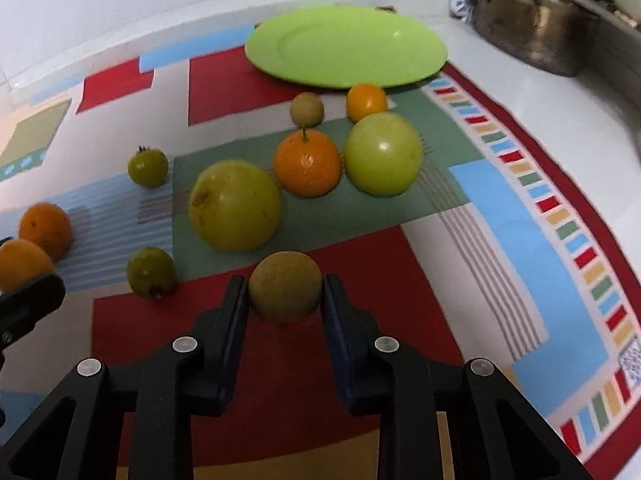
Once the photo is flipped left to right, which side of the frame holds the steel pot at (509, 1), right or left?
Left

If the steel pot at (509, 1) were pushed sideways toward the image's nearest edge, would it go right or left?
Right

